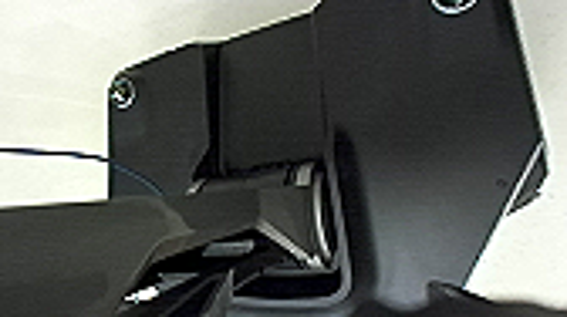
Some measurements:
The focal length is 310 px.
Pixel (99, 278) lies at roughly 5.4 inches from the camera.
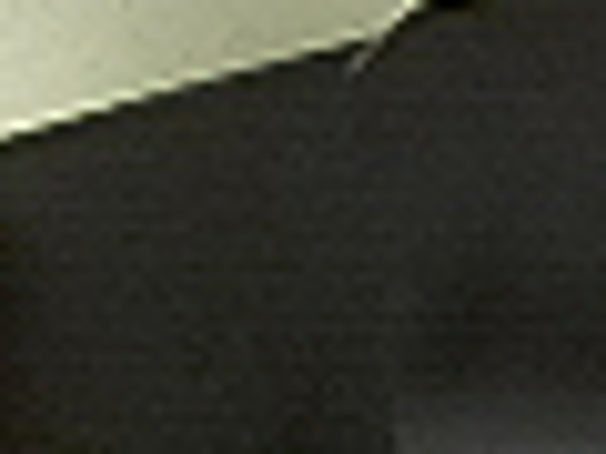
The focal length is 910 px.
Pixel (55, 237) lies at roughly 13.9 inches from the camera.
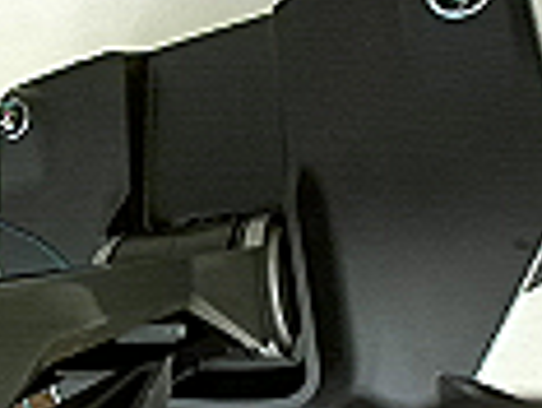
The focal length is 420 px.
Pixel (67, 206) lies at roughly 19.9 inches from the camera.
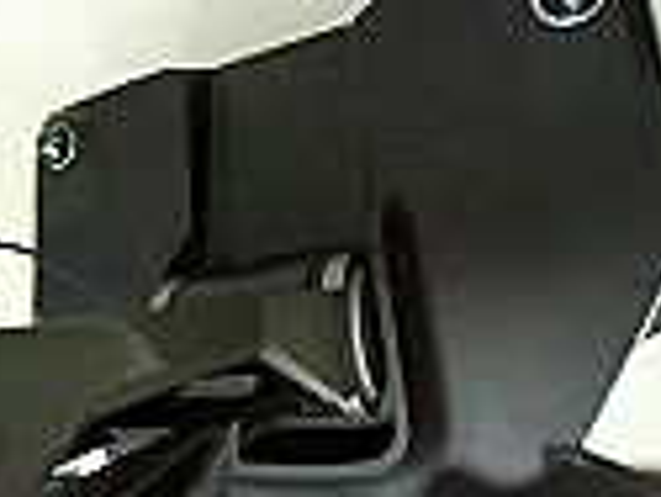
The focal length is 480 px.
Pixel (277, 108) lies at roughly 20.4 inches from the camera.
